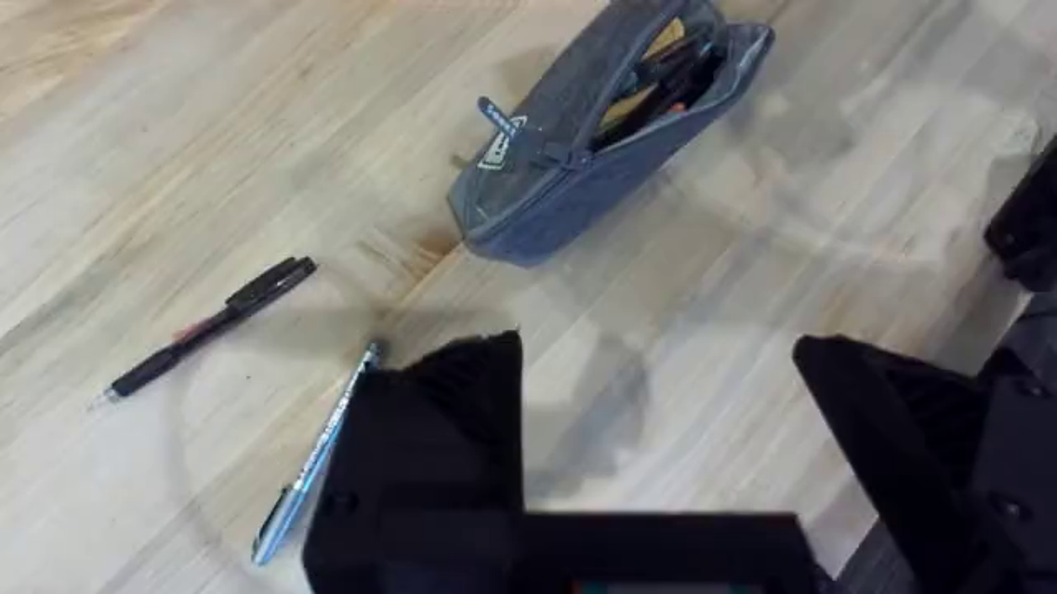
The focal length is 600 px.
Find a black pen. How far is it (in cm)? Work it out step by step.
Position in the image: (210, 330)
Endpoints: (105, 395), (310, 259)
Apparent size = √((310 − 105)² + (395 − 259)²) = 246 px
Actual size ≈ 13.6 cm
Distance = focal length × actual size ÷ apparent size = 600 × 13.6 ÷ 246 = 33.2 cm
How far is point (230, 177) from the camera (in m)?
0.367
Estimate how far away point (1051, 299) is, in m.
0.495
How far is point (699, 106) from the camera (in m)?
0.339
